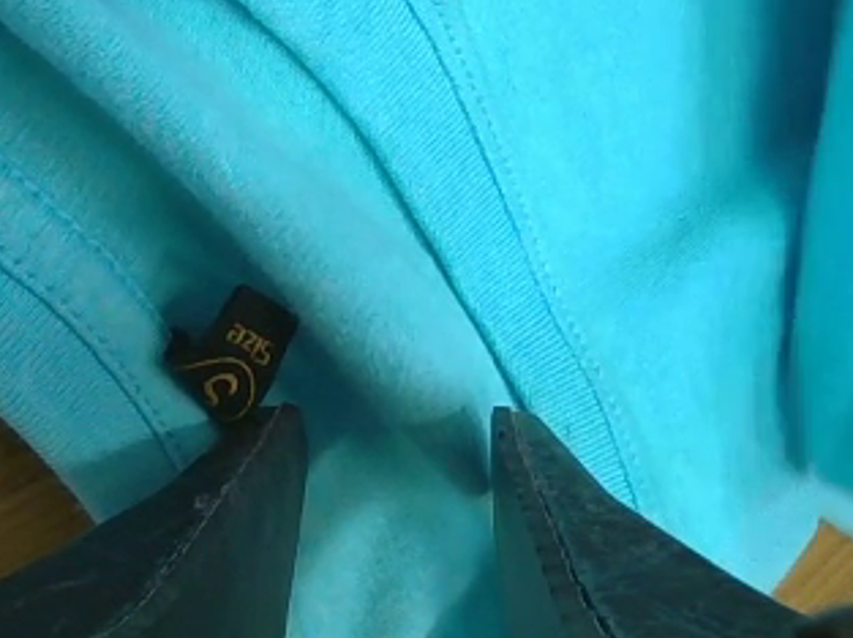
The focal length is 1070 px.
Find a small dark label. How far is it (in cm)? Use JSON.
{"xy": [227, 366], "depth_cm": 13.2}
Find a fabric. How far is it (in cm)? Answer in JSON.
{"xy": [731, 58], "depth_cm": 19.1}
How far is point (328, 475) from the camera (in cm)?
15.3
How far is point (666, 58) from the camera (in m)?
0.180
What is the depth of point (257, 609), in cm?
12.3
